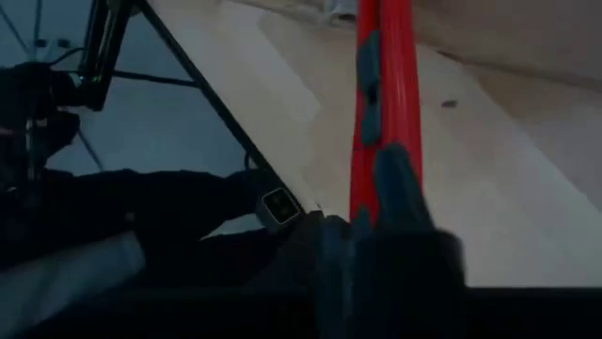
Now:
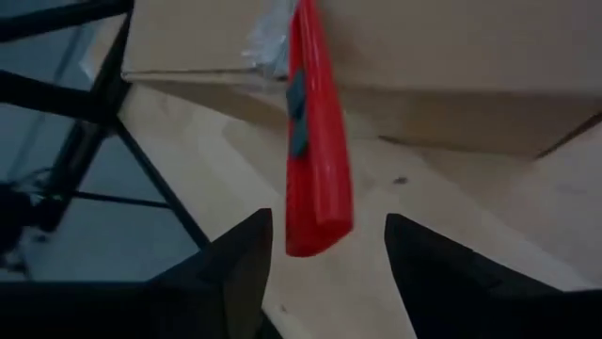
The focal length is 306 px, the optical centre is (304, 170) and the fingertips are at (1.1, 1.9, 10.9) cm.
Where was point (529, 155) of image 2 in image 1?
[593, 88]
